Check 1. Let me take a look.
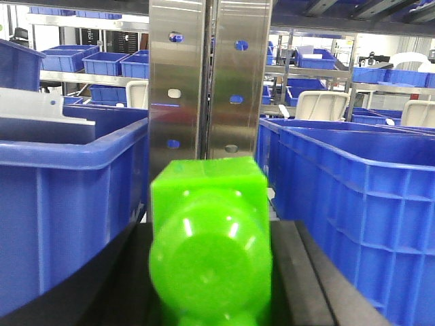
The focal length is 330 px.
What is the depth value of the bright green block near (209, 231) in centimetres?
7.7 centimetres.
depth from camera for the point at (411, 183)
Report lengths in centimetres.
29.8 centimetres.
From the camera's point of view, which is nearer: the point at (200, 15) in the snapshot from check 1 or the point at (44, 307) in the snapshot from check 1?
The point at (44, 307) in the snapshot from check 1.
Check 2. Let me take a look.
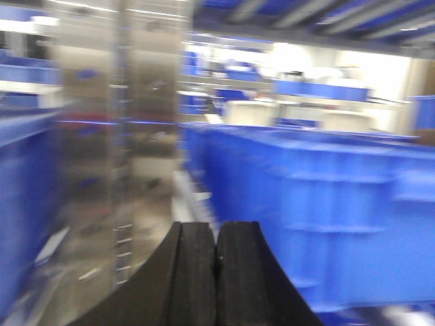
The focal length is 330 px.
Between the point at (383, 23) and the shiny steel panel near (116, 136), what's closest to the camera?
The shiny steel panel near (116, 136).
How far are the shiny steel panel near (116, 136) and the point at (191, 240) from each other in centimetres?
21.9 centimetres.
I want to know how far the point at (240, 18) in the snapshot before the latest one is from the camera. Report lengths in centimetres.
29.0 centimetres.
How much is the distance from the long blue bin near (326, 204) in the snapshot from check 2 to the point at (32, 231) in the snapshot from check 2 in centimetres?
27.8 centimetres.
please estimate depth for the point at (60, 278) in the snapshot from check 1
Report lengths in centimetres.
26.9 centimetres.
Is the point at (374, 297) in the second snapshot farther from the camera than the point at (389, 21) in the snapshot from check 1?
No.
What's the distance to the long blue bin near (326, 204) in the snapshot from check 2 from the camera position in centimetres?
31.4 centimetres.
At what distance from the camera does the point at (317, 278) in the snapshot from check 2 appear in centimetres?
32.1 centimetres.
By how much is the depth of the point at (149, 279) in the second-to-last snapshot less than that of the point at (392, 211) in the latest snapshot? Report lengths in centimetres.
24.1 centimetres.
